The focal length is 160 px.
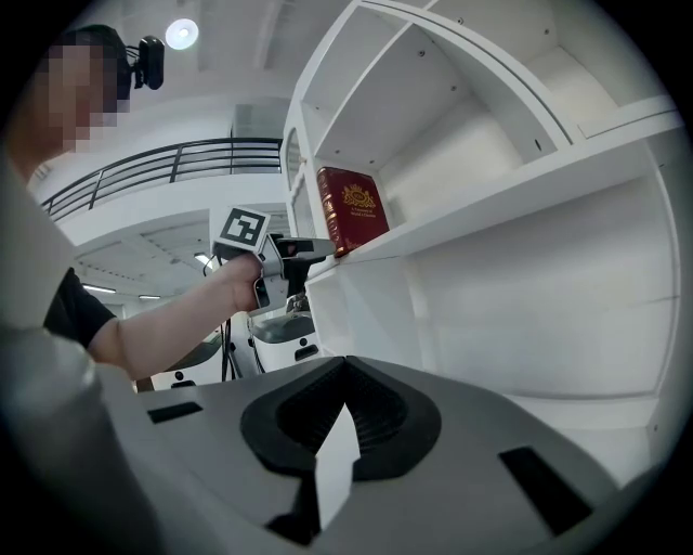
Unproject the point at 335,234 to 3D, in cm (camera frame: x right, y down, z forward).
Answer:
(-2.3, -8.9, 34.9)

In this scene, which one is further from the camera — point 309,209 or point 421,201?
point 309,209

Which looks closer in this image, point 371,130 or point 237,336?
point 371,130

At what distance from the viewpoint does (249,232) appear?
0.667ft

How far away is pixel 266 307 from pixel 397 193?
1.602ft

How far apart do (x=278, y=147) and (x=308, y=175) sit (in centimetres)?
275.8

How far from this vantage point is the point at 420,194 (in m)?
0.413

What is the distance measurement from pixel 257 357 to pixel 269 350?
0.720 ft

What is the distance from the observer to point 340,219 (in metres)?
0.350

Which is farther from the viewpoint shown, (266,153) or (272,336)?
(266,153)

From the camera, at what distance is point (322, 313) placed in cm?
61.3

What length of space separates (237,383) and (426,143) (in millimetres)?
579

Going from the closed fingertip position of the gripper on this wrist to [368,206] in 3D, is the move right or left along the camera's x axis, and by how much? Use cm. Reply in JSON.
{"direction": "right", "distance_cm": 6.6}

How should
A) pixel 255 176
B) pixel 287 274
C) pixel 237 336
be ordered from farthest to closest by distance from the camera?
pixel 255 176, pixel 237 336, pixel 287 274

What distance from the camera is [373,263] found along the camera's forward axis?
1.407 feet

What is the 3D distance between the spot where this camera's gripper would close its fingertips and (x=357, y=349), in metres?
0.287

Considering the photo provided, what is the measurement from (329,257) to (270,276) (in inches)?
7.10

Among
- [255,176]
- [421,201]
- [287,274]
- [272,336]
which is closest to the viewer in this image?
[287,274]

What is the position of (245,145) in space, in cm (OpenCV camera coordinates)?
(-161.2, -209.0, 197.6)

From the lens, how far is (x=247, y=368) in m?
1.219

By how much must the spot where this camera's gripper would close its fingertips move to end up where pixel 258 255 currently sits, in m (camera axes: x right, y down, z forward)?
(-0.111, -0.081, 0.098)

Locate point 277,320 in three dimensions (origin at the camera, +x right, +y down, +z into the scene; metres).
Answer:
(-0.479, 0.315, 1.088)

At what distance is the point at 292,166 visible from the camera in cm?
59.9

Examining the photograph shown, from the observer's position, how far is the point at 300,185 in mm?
503

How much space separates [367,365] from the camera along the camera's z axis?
92 millimetres

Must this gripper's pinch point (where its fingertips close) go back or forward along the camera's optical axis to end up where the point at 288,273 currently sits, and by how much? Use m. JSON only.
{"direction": "forward", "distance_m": 0.161}
